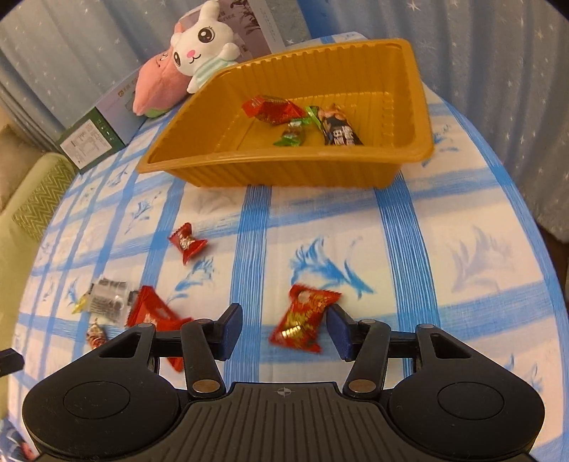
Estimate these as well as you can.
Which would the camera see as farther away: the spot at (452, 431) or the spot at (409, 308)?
Farther: the spot at (409, 308)
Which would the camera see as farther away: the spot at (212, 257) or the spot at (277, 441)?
Farther: the spot at (212, 257)
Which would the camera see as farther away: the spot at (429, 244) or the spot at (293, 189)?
Farther: the spot at (293, 189)
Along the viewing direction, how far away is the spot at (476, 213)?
Looks like 7 inches.
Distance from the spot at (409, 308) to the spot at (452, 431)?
5 inches or so.
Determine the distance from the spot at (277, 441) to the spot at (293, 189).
Close to 9 inches.
